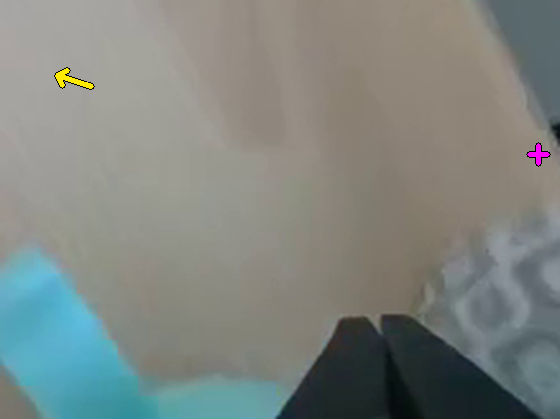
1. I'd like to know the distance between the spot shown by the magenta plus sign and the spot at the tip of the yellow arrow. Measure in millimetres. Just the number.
130
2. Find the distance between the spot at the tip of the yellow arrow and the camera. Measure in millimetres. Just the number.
186
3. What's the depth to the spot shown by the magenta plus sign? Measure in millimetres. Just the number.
230
